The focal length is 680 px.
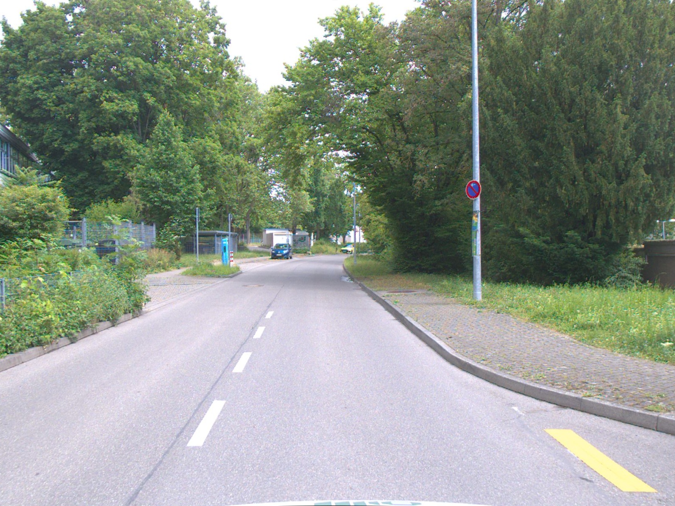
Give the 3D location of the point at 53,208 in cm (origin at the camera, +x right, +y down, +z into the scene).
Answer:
(-1091, -165, 2607)

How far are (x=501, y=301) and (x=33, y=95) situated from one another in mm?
43741

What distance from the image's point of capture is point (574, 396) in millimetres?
6840

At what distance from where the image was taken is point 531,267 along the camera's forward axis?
22.9 meters

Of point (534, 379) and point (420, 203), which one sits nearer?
point (534, 379)

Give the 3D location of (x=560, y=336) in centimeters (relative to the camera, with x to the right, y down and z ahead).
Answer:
(335, 119, 1024)

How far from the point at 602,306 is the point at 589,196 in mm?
6816

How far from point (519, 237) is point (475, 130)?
3.20m

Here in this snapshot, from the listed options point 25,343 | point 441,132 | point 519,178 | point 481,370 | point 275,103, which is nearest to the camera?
point 481,370

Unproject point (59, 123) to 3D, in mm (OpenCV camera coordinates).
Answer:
(-20395, -9037, 49766)

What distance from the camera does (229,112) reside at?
200ft

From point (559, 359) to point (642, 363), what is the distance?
943mm

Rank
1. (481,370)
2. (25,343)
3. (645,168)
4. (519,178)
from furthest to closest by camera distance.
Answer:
(519,178), (645,168), (25,343), (481,370)

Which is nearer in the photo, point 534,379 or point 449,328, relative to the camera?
point 534,379

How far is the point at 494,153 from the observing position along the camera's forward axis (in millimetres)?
19127

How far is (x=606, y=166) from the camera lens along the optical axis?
16795 mm

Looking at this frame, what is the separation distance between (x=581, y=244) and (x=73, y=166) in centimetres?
4365

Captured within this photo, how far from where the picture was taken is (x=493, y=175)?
19694 millimetres

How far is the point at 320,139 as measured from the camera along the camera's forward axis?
3116cm

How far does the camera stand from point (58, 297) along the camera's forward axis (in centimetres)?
1075

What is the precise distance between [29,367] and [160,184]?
30.2 metres

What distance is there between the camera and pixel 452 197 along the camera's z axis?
25.0 m

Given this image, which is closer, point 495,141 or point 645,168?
point 645,168
